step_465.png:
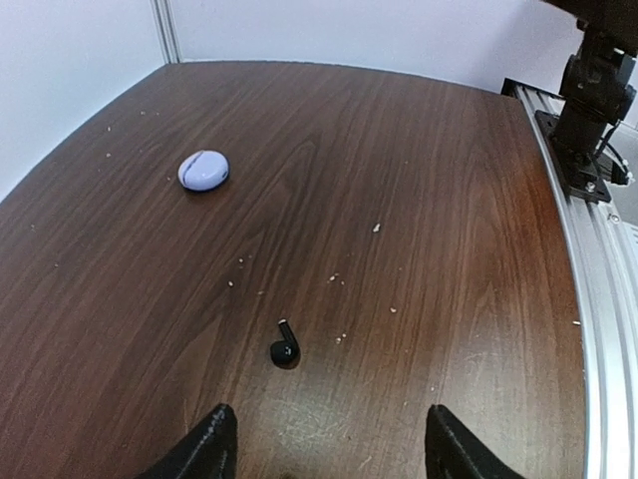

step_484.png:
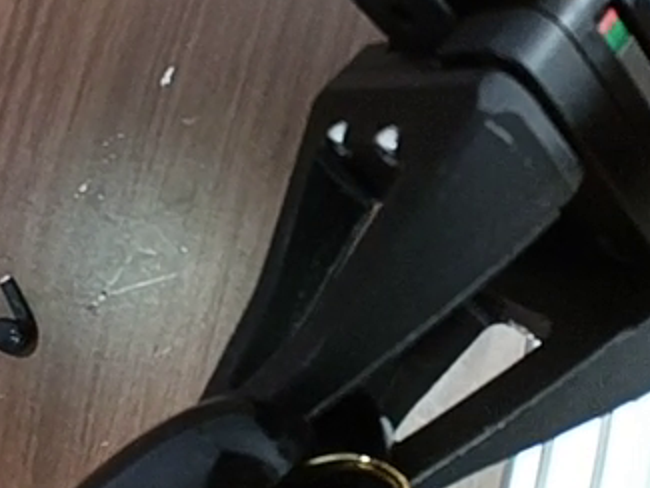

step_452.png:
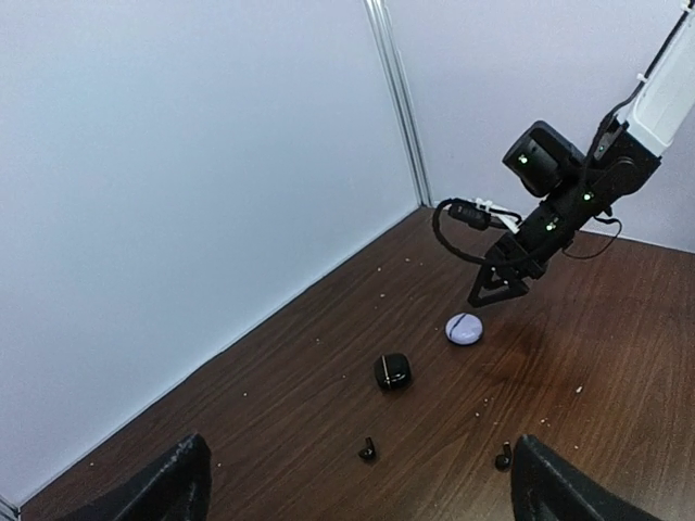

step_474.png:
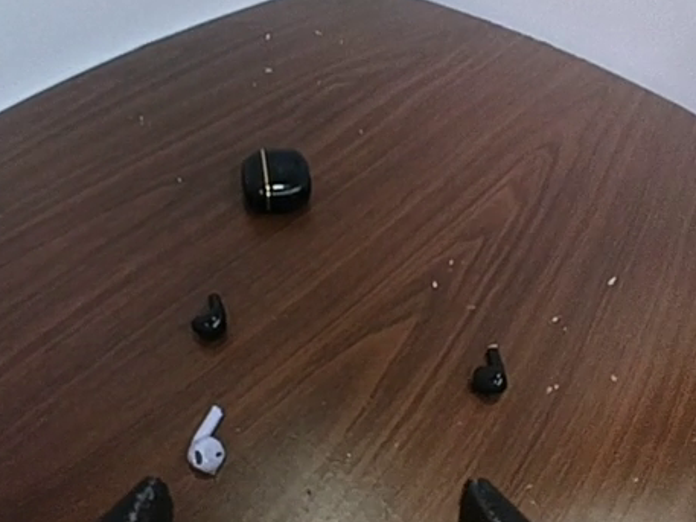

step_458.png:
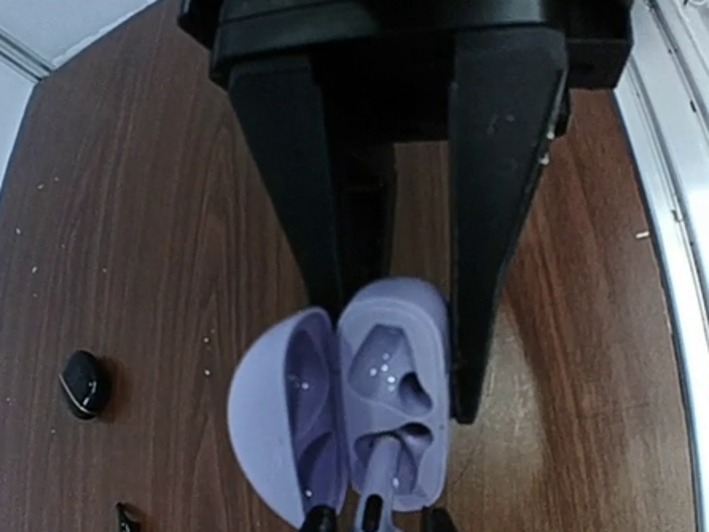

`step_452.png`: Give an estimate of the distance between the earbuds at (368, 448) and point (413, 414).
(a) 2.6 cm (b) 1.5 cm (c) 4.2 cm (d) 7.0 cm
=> (d)
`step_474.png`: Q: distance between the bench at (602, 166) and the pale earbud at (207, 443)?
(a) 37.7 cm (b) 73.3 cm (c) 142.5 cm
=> (a)
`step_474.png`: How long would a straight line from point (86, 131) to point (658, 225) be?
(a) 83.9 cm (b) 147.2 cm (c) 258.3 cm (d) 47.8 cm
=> (d)
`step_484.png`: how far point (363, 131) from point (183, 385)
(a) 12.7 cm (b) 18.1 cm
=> (b)
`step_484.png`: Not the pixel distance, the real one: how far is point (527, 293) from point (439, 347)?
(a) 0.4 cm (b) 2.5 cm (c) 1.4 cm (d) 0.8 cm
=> (b)
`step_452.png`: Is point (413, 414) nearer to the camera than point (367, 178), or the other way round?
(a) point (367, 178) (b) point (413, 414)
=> (b)
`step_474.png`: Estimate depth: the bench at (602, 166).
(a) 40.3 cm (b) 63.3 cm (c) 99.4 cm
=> (a)
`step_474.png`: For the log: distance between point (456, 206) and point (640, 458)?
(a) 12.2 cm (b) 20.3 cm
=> (b)
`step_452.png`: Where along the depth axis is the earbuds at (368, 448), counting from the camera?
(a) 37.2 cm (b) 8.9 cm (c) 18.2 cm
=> (a)
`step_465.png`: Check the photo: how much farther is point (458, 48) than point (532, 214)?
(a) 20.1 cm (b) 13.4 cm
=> (a)
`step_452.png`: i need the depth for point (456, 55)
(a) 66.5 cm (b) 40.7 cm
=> (a)
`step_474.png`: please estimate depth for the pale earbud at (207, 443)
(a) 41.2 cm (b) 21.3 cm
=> (b)
